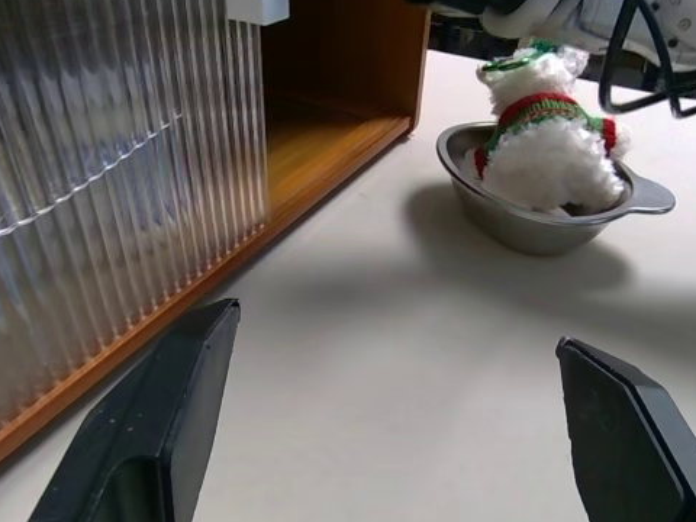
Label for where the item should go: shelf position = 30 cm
Operator: Give the depth of the spot at pixel 26,228 relative to the camera. Answer in inches.
Robot: 8.0 inches.
Operator: Tell me how far into the scene the toy seen at 543,147 sits, measured from the camera. Answer in inches.
Robot: 14.0 inches.
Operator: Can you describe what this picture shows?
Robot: A fluffy white stuffed toy in a red and green sweater sits in a metal bowl on a white surface, beside a wooden cabinet with a ribbed clear door, with two dark gripper fingers in the foreground.
Operator: Range to the spot at pixel 303,264 (inches)?
Robot: 13.8 inches.
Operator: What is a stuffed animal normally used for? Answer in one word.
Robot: Play
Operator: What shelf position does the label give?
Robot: The label gives a shelf position of 30 cm.
Operator: The steel bowl seen at 543,224: less than 30 inches from camera? Yes or no?
Robot: Yes.
